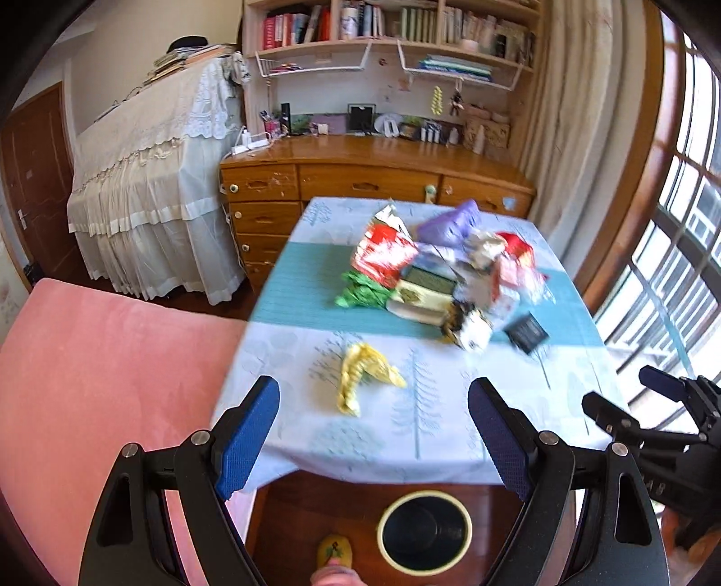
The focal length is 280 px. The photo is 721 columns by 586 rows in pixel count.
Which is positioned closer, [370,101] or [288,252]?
[288,252]

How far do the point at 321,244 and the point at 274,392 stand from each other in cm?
50.2

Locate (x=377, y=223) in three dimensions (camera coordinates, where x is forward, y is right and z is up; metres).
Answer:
(0.429, 0.008, 0.137)

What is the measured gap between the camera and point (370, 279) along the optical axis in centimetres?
42.3

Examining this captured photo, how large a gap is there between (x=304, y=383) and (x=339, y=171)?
0.76 metres

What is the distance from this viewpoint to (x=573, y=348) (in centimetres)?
39.9

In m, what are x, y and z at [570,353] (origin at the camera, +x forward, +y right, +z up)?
(0.392, 0.349, -0.078)

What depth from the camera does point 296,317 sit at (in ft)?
1.42

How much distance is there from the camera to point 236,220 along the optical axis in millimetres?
1051

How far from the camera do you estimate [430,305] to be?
1.392 ft

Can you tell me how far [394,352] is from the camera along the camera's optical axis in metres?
0.39

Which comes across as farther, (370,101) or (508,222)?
(370,101)

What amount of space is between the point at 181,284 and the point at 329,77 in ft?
4.44

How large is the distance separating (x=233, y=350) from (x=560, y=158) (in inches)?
40.75

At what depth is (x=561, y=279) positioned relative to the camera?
1.761 ft

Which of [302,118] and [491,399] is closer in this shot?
[491,399]

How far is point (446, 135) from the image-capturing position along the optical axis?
1082 millimetres

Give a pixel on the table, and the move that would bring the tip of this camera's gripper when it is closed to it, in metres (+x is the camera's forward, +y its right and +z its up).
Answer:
(288,432), offset (0.173, -0.102, -0.116)
